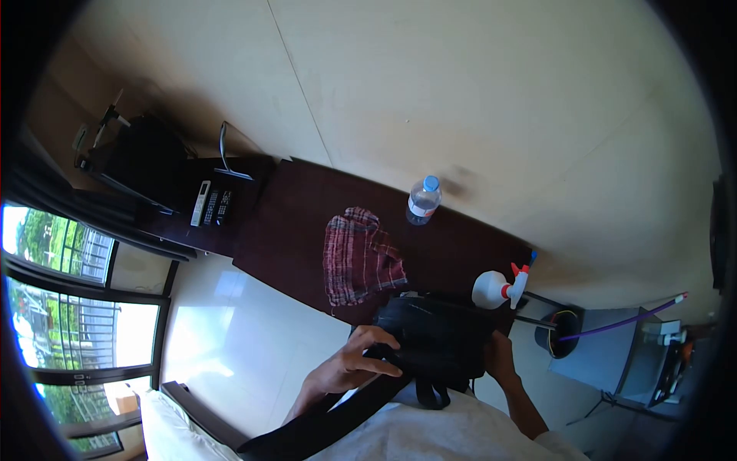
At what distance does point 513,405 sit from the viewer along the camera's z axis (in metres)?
0.303

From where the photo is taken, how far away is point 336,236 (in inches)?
26.34

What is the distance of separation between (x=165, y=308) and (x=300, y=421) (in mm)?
1883

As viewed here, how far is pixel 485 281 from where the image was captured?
0.543m

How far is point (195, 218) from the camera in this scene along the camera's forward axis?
2.482 ft

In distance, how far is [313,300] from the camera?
2.049 feet

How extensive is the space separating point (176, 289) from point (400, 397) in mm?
1922

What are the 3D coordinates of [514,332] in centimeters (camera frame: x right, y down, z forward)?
(91.6, 60.7, 118.5)

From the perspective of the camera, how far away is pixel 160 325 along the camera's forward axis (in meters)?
1.275

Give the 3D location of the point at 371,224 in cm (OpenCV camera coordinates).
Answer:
(1.1, -3.0, 66.5)

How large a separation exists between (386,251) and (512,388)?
1.511 feet

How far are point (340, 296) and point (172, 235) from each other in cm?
80.4

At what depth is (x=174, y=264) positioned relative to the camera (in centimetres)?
138.5

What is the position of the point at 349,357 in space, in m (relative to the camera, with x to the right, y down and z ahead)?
(-0.026, 0.167, 0.293)

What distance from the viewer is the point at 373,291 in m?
0.627

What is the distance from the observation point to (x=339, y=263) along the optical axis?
2.131ft
